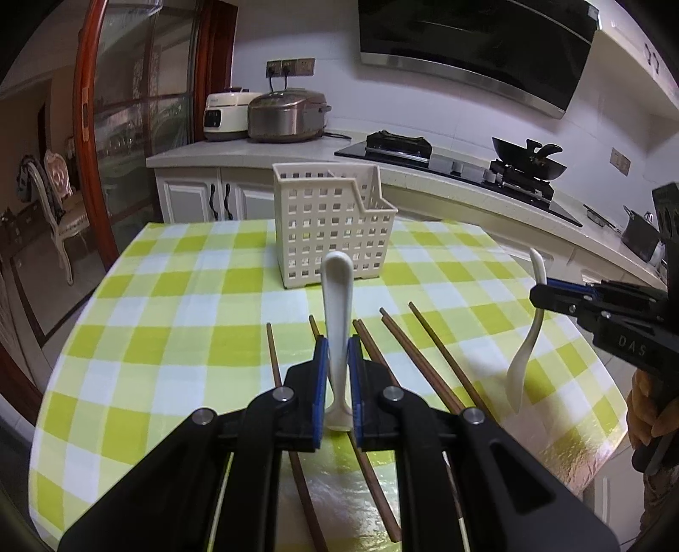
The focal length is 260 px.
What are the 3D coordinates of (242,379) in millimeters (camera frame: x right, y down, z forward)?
(-93, 96, 228)

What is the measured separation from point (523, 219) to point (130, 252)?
886mm

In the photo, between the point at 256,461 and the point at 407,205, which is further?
the point at 407,205

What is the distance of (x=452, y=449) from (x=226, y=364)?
234 mm

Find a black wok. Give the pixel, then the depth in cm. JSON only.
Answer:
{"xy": [530, 159], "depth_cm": 59.3}

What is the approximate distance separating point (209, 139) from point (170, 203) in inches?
13.30

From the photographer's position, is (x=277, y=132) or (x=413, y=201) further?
(x=277, y=132)

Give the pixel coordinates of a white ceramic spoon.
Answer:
(337, 297)

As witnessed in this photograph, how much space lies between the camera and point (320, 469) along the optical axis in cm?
16.8

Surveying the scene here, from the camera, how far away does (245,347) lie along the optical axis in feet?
0.85

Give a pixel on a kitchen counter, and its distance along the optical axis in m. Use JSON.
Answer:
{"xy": [263, 151], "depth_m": 0.696}

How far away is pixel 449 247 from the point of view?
48.7 cm

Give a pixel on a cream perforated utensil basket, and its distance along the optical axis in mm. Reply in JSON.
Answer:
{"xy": [331, 225], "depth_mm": 302}

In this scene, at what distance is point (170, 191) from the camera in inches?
33.14

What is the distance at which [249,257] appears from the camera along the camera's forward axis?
394 millimetres

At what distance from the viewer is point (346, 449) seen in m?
0.18

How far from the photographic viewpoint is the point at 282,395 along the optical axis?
2.93 inches

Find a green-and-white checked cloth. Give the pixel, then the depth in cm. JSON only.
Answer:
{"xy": [178, 306], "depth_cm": 29.3}

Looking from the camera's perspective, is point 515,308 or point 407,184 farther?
point 407,184

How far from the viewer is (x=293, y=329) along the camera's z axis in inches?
11.33

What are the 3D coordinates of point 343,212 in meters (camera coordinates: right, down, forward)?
(0.006, -0.078, 0.296)

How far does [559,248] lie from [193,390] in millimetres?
861
